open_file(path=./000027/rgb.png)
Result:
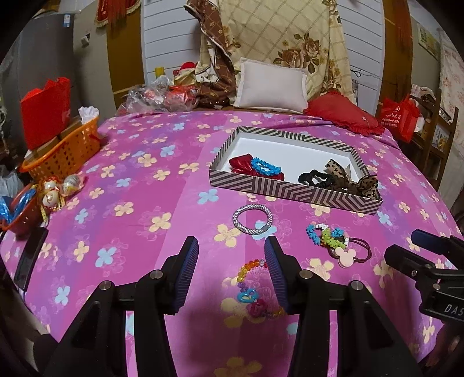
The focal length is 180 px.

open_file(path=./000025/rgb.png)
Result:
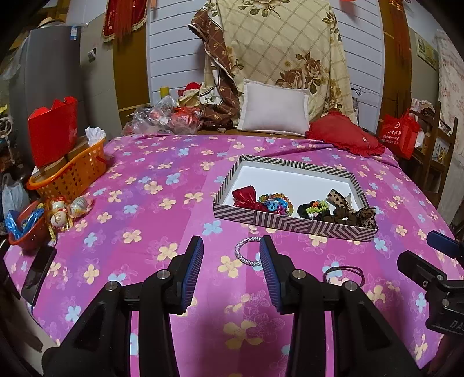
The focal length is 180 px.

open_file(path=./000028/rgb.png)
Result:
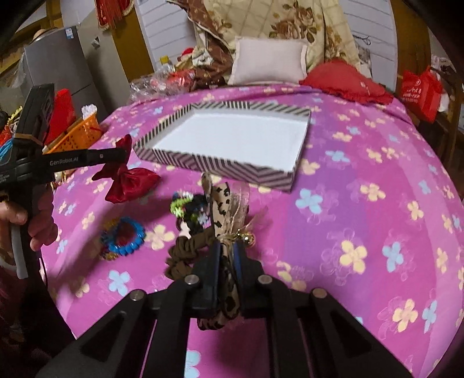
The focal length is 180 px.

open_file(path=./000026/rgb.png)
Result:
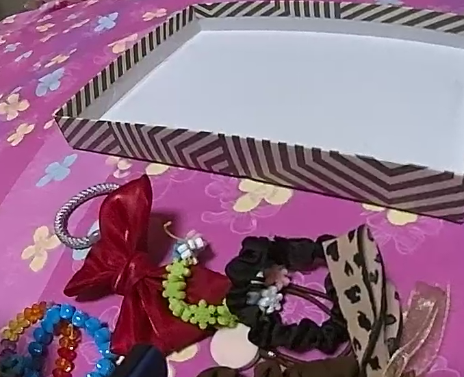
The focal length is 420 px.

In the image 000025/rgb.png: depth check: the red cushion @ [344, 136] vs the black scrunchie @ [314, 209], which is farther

red cushion

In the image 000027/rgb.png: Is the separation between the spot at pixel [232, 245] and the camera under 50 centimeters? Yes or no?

yes

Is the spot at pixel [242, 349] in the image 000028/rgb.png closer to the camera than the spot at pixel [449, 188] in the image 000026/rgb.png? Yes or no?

yes

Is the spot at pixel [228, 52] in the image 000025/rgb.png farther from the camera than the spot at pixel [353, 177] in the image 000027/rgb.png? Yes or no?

yes

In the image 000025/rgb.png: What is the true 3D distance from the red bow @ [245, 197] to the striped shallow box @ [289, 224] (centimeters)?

10.6

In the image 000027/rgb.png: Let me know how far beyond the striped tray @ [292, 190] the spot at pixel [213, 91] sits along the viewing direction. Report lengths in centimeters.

55.1

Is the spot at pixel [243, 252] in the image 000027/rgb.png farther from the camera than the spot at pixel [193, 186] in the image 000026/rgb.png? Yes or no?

no

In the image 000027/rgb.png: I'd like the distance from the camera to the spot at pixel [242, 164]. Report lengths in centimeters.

33.4

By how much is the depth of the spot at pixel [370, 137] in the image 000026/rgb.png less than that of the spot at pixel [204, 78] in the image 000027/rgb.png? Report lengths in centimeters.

56.7

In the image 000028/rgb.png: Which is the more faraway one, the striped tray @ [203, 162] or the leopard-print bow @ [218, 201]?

striped tray

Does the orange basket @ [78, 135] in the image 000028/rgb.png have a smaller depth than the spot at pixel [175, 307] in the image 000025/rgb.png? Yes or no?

no

